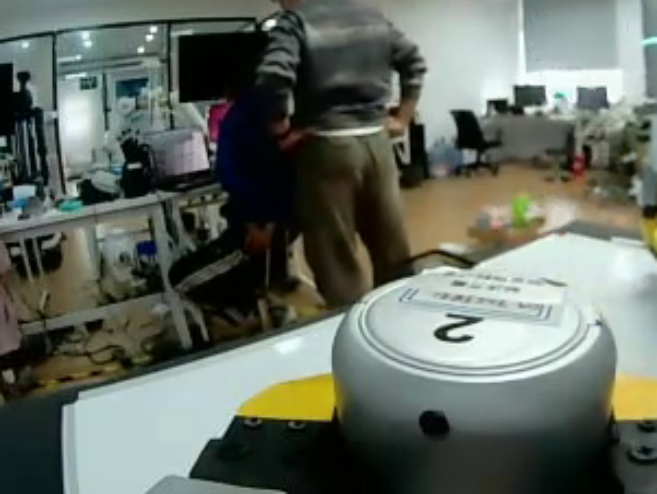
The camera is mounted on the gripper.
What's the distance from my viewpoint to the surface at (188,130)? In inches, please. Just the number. 87.6
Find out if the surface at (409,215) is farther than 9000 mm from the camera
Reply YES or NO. NO.
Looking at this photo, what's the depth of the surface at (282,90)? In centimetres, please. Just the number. 138.2
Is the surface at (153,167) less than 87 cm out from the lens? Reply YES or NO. NO.
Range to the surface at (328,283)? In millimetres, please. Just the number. 1627
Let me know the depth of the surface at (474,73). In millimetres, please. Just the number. 5527
